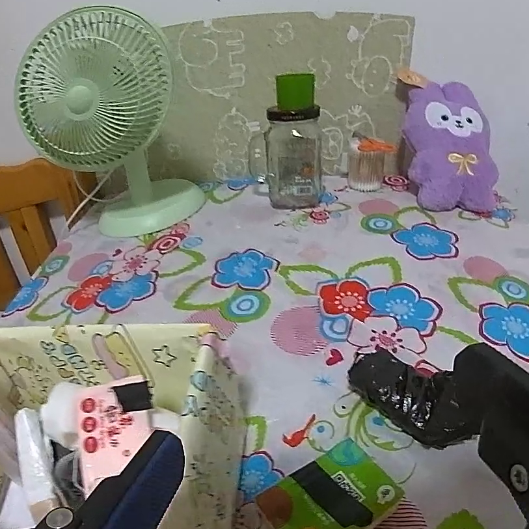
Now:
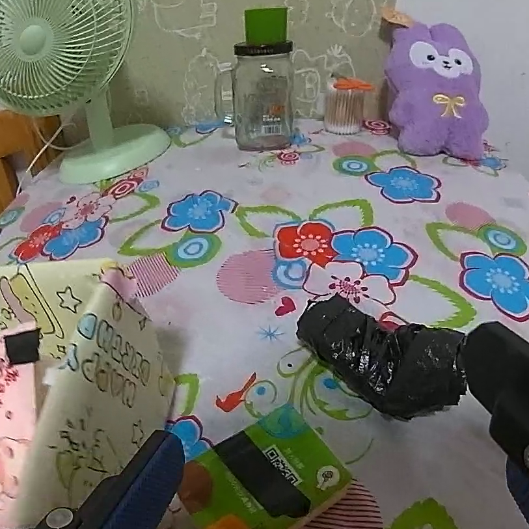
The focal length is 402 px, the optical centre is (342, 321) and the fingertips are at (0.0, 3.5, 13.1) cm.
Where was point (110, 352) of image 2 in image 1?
[214, 401]
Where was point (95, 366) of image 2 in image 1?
[207, 412]
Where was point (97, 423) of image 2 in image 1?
[209, 457]
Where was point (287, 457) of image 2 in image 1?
[352, 480]
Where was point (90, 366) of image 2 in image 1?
[204, 413]
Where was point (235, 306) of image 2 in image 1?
[290, 357]
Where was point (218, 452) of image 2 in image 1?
[295, 479]
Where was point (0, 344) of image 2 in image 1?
[110, 393]
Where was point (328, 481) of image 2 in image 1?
[386, 497]
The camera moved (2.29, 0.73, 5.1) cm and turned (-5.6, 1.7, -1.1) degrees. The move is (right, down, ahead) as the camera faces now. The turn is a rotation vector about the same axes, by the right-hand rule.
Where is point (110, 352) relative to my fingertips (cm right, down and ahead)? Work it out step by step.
Same point in image 1: (214, 401)
Lens distortion: too large to triangulate
Depth by eye ≈ 14.2 cm
Right of the camera ≈ -9.3 cm
Down from the camera ≈ 1.2 cm
From the fingertips = (right, down, depth) - fingertips = (-9.3, 1.2, 14.2) - (0.0, 3.5, 13.1) = (-9.3, -2.3, 1.1) cm
If I closed now, would that point be between the fingertips? no
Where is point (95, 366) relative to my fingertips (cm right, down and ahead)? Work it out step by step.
Same point in image 1: (207, 412)
Lens distortion: too large to triangulate
Depth by eye ≈ 12.9 cm
Right of the camera ≈ -9.3 cm
Down from the camera ≈ 1.7 cm
From the fingertips = (right, down, depth) - fingertips = (-9.3, 1.7, 12.9) - (0.0, 3.5, 13.1) = (-9.3, -1.8, -0.2) cm
If I closed now, would that point be between the fingertips? no
